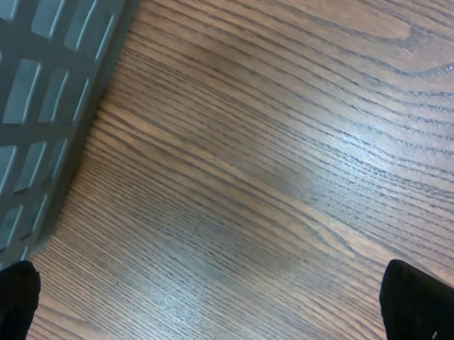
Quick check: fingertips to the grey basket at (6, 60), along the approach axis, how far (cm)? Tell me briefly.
Estimated 5.9 centimetres.
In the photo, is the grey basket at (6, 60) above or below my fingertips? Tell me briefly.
The grey basket at (6, 60) appears above the fingertips in the photo.
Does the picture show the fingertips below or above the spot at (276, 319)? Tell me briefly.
In the picture, the fingertips are above the spot at (276, 319).
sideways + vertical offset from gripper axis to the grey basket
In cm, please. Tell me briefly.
Correction is 7.9 centimetres left and 5.8 centimetres up.
